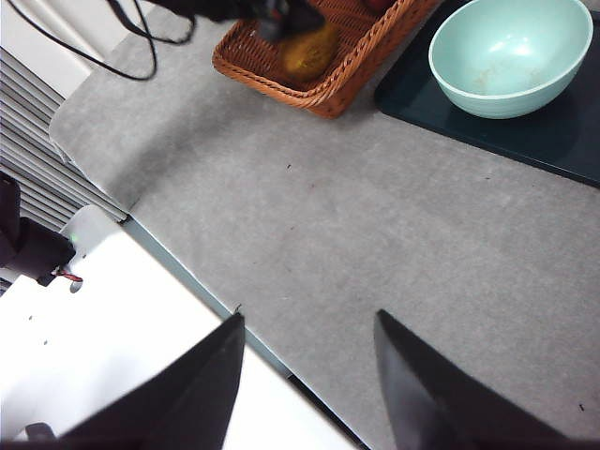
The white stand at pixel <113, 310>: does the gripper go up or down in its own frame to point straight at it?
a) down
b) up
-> a)
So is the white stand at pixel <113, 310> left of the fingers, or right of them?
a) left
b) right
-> a)
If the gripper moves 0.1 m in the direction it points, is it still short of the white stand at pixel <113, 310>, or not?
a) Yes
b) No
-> a)
